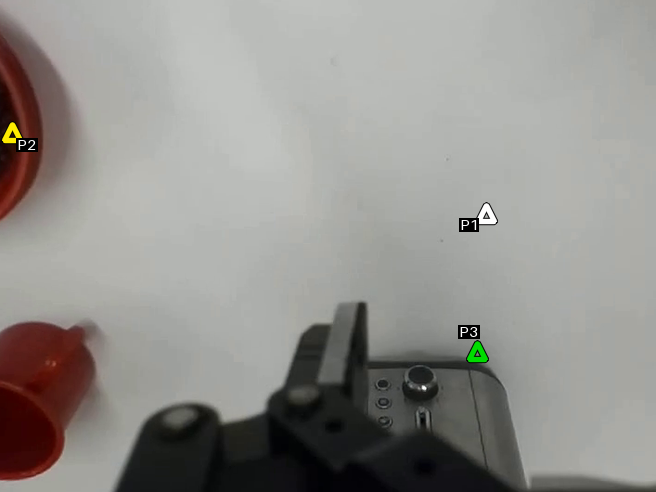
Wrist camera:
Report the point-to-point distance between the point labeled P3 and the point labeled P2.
That's roughly 36.4cm.
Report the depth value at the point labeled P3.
Roughly 53.9cm from the viewpoint.
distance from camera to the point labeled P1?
Close to 48.5cm.
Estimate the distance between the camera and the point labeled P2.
About 47.4cm from the camera.
